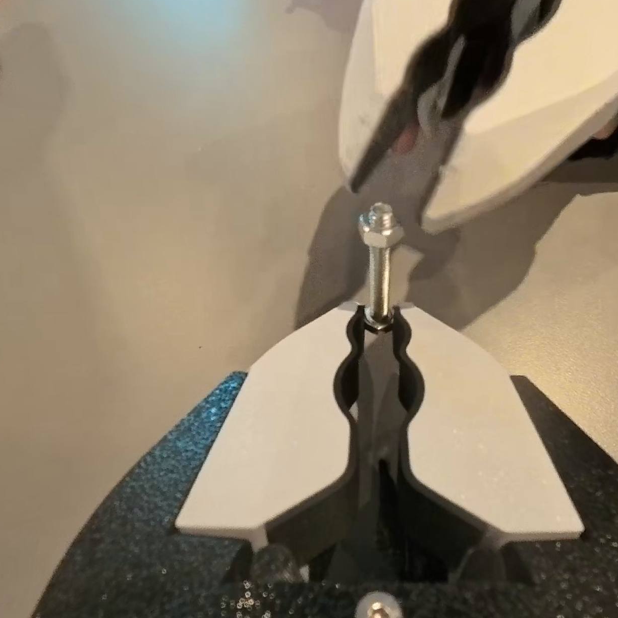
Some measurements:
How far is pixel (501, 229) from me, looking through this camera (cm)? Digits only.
18.3
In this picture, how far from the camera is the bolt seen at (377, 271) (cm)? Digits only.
11.0
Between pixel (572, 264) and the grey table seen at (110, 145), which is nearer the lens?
pixel (572, 264)
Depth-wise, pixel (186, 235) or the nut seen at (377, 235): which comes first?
nut seen at (377, 235)
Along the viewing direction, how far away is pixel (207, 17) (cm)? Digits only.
30.4
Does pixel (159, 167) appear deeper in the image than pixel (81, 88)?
Nope
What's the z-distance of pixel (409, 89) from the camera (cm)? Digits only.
9.8
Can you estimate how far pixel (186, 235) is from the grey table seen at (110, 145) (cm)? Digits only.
8.3
